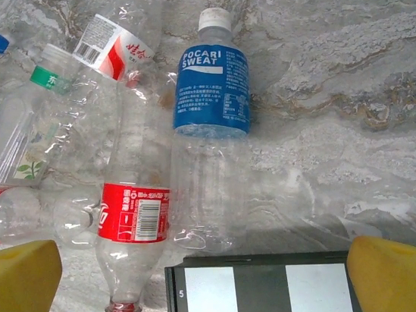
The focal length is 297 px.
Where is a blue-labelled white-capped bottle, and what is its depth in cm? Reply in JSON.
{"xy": [213, 87], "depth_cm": 23.5}
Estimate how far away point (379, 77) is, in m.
0.249
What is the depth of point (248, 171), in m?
0.274
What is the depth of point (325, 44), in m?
0.268
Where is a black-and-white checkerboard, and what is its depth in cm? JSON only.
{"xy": [262, 292], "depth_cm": 21.6}
